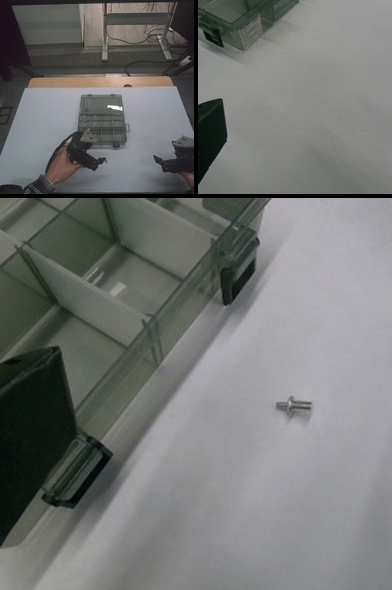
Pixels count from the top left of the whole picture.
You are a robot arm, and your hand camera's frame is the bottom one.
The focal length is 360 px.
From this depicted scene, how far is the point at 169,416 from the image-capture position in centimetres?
16.6

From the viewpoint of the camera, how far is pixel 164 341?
156mm

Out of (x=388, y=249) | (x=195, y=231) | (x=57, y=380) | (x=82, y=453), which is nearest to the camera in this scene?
(x=57, y=380)

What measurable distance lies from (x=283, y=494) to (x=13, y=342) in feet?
0.471

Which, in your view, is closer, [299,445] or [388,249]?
[299,445]

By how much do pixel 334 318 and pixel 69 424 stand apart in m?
0.152

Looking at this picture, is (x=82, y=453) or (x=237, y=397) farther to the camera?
(x=237, y=397)

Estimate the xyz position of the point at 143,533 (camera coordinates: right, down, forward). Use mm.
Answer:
(-22, 58, 149)

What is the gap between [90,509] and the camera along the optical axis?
0.152m

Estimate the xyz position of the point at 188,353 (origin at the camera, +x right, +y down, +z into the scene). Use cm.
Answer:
(-0.3, -2.0, 17.8)

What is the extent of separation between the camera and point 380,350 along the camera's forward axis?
0.179m

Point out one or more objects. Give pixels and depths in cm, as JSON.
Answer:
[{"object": "box", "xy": [69, 288], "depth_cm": 15.6}, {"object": "screw", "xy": [294, 407], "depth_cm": 16.4}]

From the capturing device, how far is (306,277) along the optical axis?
0.196 m

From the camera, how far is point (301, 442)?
0.162 m

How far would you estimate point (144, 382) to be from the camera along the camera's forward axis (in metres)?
0.164

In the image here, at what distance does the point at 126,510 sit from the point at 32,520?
0.117 ft

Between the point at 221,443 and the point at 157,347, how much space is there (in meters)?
0.052

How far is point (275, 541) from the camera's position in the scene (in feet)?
0.482
